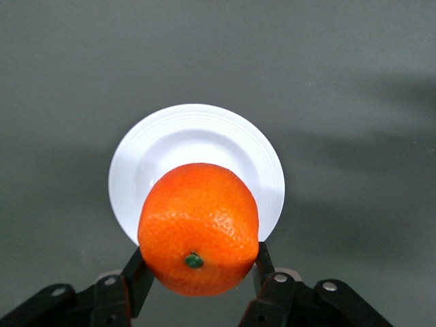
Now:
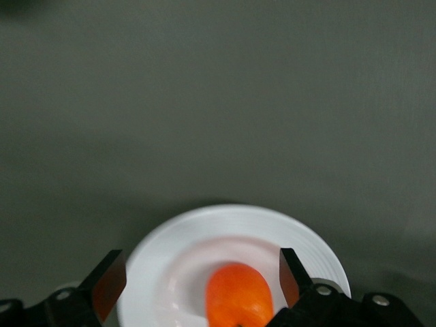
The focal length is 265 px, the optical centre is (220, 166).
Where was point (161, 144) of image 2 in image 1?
[129, 65]
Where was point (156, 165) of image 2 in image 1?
[127, 83]
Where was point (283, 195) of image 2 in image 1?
[228, 101]
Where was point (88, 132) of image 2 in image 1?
[72, 60]
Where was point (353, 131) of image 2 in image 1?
[277, 43]
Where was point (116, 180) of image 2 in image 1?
[98, 97]
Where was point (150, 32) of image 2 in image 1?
out of view
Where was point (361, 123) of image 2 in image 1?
[282, 36]
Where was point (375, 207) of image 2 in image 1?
[301, 105]
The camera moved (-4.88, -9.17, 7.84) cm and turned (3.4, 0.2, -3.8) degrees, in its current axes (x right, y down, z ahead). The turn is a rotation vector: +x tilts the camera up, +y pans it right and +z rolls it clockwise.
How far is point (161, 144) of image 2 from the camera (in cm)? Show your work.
Match in image 1: (129, 65)
Lens distortion: small
Corrected for the turn = (129, 65) rotated by (-3.4, -0.2, 3.8) degrees = (136, 77)
Shift in y = 77 - 144 = -67 px
Pixels from centre = 77 - 166 = -89 px
Depth = (focal length * move down - pixels from centre * move ahead) / shift = (265 * (-9.17) - (-89) * 7.84) / (-67) = (-2430.05 - (-697.76)) / (-67) = -1732.29 / (-67) = 25.9 cm
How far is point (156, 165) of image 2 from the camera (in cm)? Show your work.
Match in image 1: (127, 83)
Lens distortion: small
Corrected for the turn = (127, 83) rotated by (-3.4, -0.2, 3.8) degrees = (133, 94)
Shift in y = 94 - 165 = -71 px
Pixels from centre = 94 - 166 = -72 px
Depth = (focal length * move down - pixels from centre * move ahead) / shift = (265 * (-9.17) - (-72) * 7.84) / (-71) = (-2430.05 - (-564.48)) / (-71) = -1865.57 / (-71) = 26.3 cm
